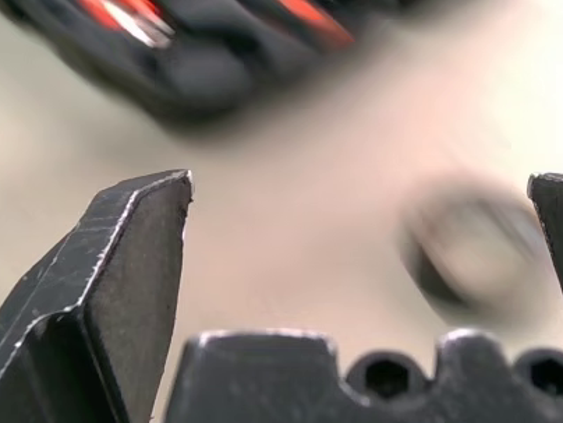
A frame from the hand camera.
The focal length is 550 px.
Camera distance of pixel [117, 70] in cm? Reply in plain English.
Pixel [117, 70] lies at roughly 23 centimetres from the camera.
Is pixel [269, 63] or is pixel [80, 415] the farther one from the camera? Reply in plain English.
Of pixel [269, 63] and pixel [80, 415], the one with the larger depth is pixel [269, 63].
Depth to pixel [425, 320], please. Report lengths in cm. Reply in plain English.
From the viewpoint of this photo, pixel [425, 320] is 19 centimetres away.
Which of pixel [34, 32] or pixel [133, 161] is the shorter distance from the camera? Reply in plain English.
Pixel [34, 32] and pixel [133, 161] differ in depth, and the closer of them is pixel [133, 161].
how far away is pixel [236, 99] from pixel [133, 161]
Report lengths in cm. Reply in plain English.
The actual distance between pixel [133, 161] and pixel [236, 99] is close to 5 centimetres.
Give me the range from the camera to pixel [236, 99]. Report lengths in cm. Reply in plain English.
The depth of pixel [236, 99] is 23 centimetres.
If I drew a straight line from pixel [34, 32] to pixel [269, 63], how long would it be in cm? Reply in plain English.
The Euclidean distance from pixel [34, 32] to pixel [269, 63] measures 13 centimetres.
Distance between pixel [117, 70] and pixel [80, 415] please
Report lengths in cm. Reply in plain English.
The estimated distance from pixel [80, 415] to pixel [117, 70] is 19 centimetres.
